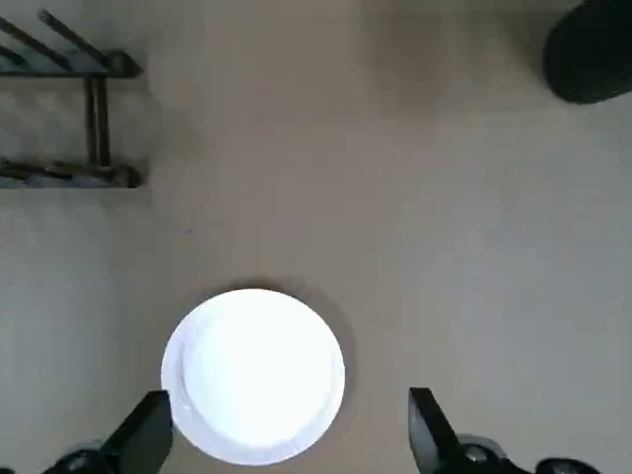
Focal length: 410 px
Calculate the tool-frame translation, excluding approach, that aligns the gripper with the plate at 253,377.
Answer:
left by 2.3 in and down by 4.4 in
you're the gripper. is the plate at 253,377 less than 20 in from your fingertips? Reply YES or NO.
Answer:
YES
